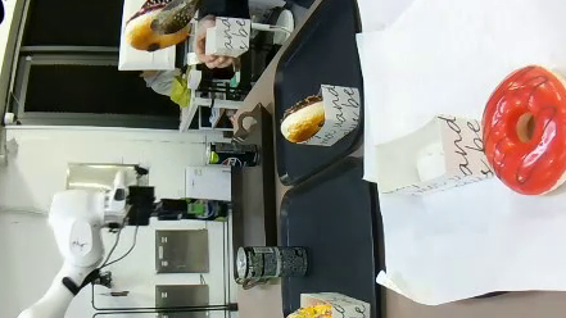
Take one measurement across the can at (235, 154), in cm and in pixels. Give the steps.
Actual span ≈ 11.5 cm
Opposite edges: (207, 154), (258, 154)
Span in pixels = 258 − 207 = 51 px
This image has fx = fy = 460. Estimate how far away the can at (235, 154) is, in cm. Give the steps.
Distance from the camera = focal length × actual span ÷ span in pixels = 460 × 11.5 ÷ 51 = 103.7 cm
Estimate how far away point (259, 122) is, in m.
1.033
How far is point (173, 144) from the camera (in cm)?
369.0
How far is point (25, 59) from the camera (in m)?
3.420
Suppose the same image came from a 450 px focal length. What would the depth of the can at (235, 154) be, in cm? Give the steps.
Distance from the camera = focal length × actual span ÷ span in pixels = 450 × 11.5 ÷ 51 = 101.5 cm
